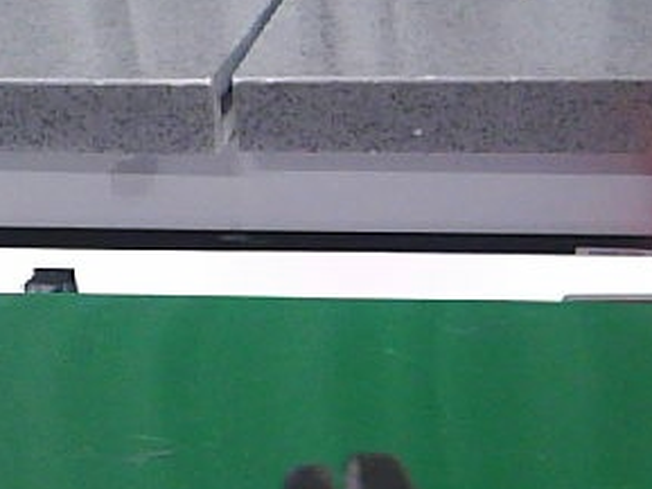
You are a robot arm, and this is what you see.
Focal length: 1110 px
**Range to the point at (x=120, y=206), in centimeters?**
Roughly 59.3 cm.

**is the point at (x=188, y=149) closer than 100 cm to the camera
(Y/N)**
Y.

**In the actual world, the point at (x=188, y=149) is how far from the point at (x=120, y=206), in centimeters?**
Roughly 6.3 cm in a straight line.

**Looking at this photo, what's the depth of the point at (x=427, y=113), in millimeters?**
About 531 mm.

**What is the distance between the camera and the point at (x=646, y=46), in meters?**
0.555 m, roughly.

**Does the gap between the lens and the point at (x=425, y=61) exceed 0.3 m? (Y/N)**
Y.

